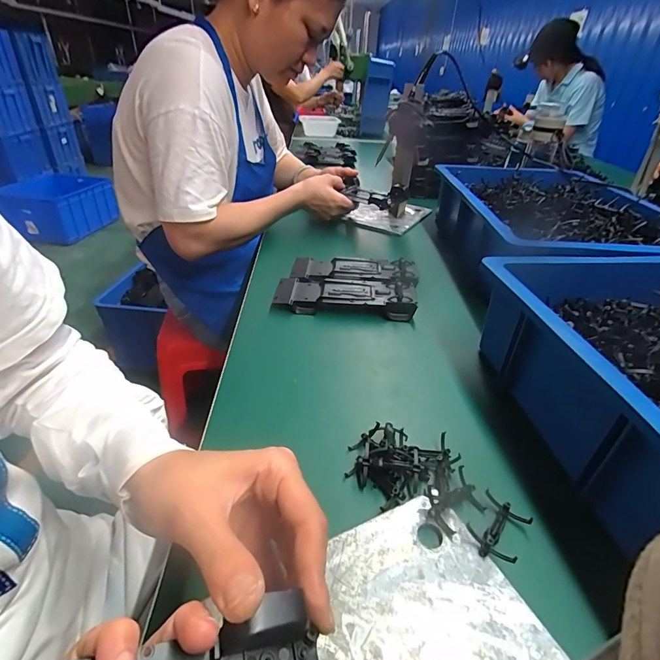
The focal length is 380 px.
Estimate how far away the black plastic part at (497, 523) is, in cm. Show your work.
Endpoints: (466, 528), (517, 558)
Actual size ≈ 4.3 cm
Apparent size = √((517 − 466)² + (558 − 528)²) = 59 px
Depth = focal length × actual size ÷ apparent size = 380 × 4.3 ÷ 59 = 27.7 cm
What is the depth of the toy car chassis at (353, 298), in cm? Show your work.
Endpoints: (274, 293), (417, 304)
Actual size ≈ 20.2 cm
Apparent size = √((417 − 274)² + (304 − 293)²) = 143 px
Depth = focal length × actual size ÷ apparent size = 380 × 20.2 ÷ 143 = 53.7 cm
